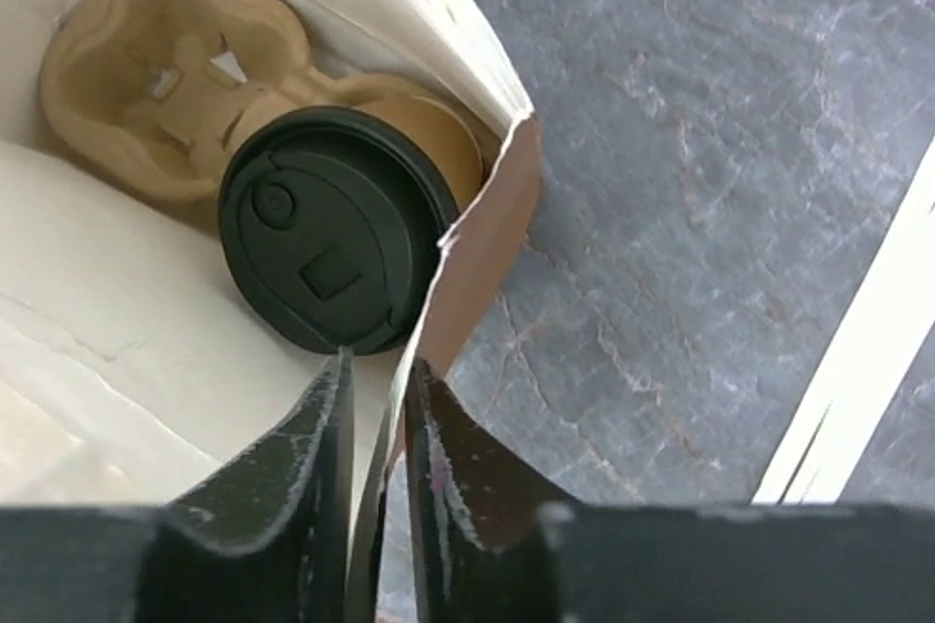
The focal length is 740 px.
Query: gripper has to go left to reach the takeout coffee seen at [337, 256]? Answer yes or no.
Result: yes
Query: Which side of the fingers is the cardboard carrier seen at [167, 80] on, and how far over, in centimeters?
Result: 9.8cm left
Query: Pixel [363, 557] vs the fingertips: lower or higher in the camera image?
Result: lower
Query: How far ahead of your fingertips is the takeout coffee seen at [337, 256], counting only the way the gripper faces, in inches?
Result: 3.2in
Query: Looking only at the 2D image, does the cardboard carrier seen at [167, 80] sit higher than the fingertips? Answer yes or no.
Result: yes
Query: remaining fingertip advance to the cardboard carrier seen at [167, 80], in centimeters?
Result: 20.7cm
